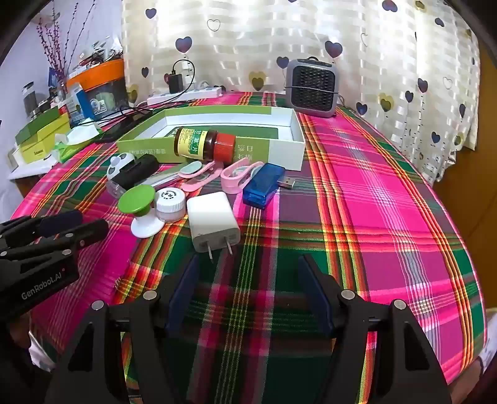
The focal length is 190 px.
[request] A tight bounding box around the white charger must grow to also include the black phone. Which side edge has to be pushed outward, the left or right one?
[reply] left
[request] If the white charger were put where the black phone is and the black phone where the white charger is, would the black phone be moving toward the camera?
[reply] yes
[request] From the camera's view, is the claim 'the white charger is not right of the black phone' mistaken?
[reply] yes
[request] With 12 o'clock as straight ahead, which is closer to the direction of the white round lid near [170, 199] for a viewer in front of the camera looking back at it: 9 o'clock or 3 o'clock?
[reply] 3 o'clock
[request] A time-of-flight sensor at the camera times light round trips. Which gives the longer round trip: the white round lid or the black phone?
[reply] the black phone
